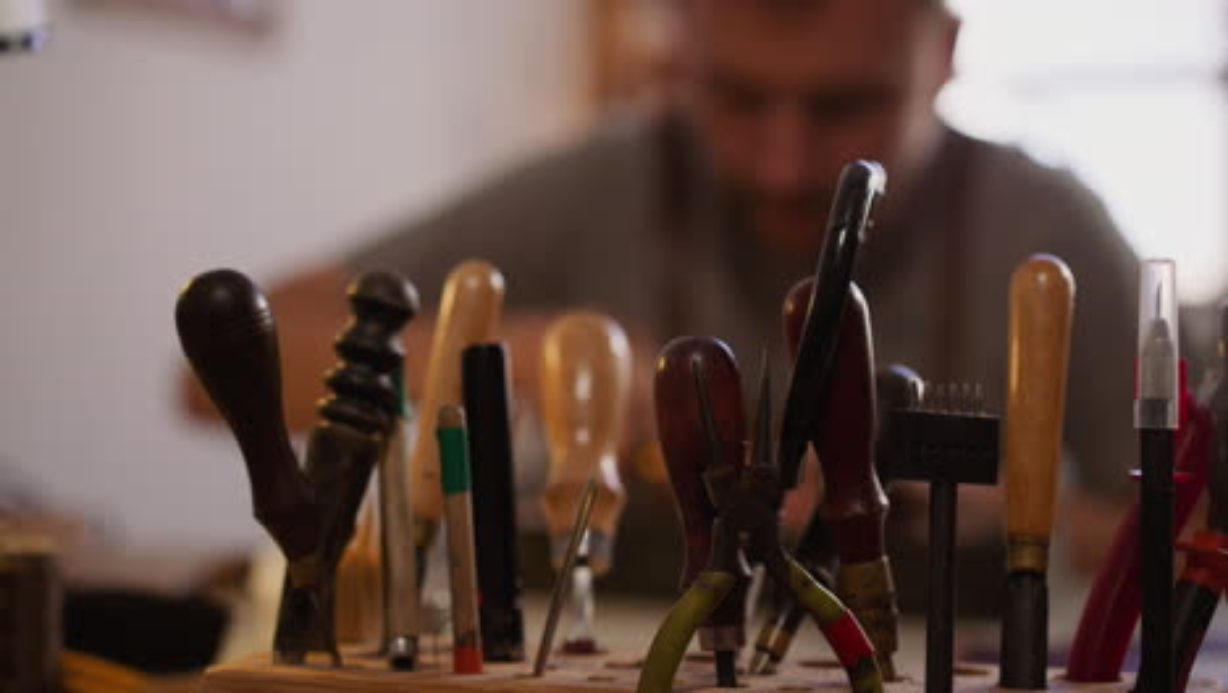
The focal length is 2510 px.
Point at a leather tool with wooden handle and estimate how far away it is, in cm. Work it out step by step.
Pixel: (854, 473)
Endpoints: (812, 279), (885, 678)
Size in pixels = sqrt((885 - 812)^2 + (678 - 279)^2) = 406 px
Actual size ≈ 13.3 cm
Distance = focal length * actual size / size in pixels = 2510 * 13.3 / 406 = 82.2 cm
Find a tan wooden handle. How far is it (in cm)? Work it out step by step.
Pixel: (1035, 402)
Endpoints: (1027, 568), (1043, 255)
Size in pixels = sqrt((1043 - 1027)^2 + (568 - 255)^2) = 313 px
Actual size ≈ 10.4 cm
Distance = focal length * actual size / size in pixels = 2510 * 10.4 / 313 = 83.4 cm
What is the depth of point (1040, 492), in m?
0.83
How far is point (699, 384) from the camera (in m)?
0.81
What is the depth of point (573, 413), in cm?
94.0
